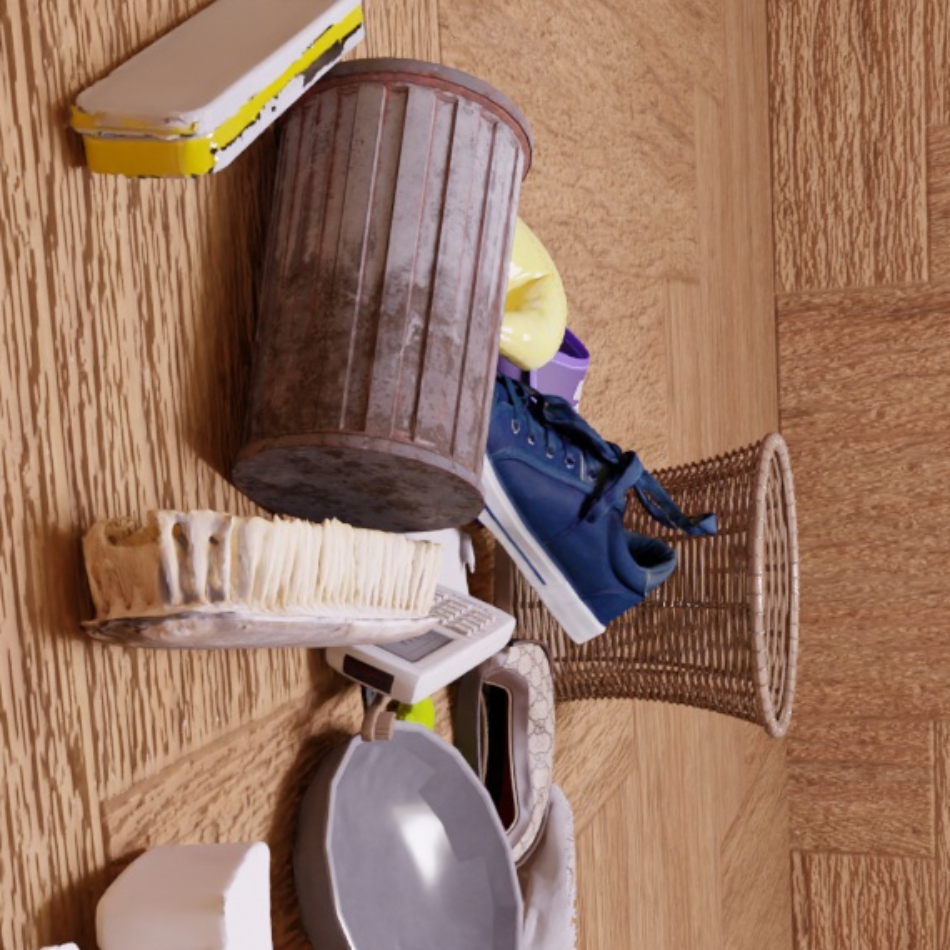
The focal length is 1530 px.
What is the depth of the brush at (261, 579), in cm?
69.7
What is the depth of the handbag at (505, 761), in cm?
101.9
